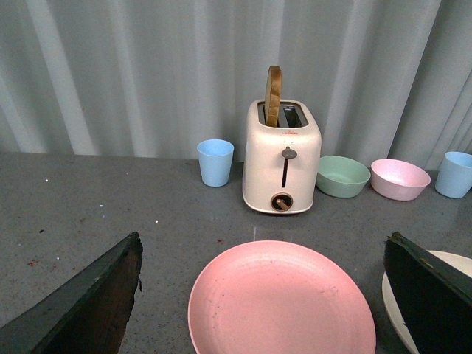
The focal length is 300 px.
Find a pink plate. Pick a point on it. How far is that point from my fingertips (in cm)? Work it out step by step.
Where the fingertips would meet: at (261, 243), depth ≈ 10.2 cm
Pink plate: at (280, 301), depth ≈ 40.9 cm
Ahead = object depth - fingertip depth = 40.9 - 10.2 = 30.7 cm
Right of the fingertips ≈ 5.4 cm
Down from the fingertips ≈ 14.6 cm
Total distance = sqrt(ahead^2 + right^2 + down^2) = sqrt(30.7^2 + 5.4^2 + 14.6^2) = 34.4 cm
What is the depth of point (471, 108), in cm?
64.9
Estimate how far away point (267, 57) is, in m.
0.623
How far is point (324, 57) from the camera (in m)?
0.632
